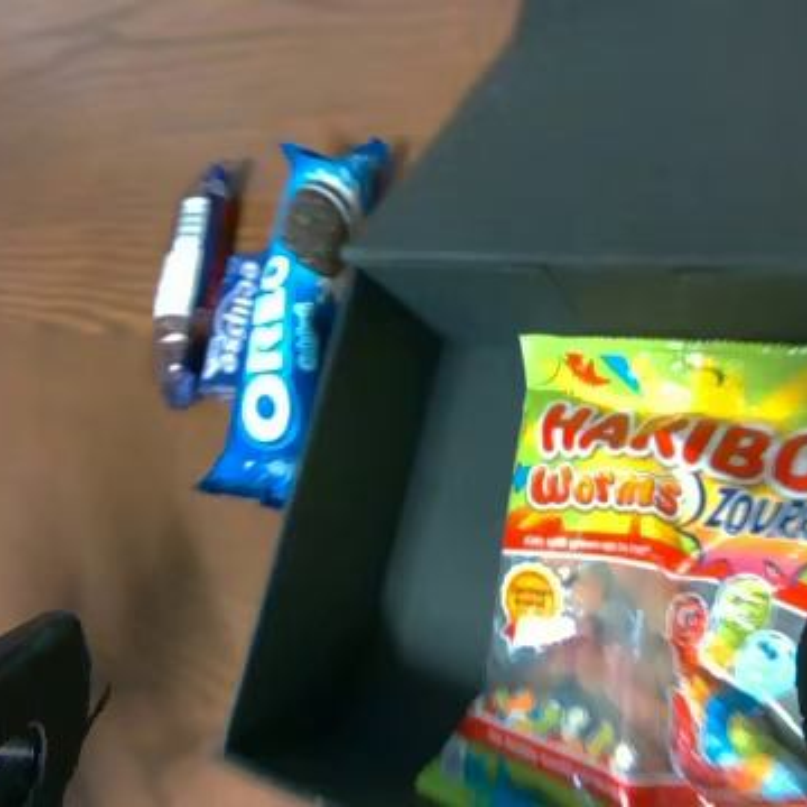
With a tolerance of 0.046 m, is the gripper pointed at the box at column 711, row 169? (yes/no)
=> No.
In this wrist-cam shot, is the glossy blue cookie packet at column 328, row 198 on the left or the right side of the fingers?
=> Left.
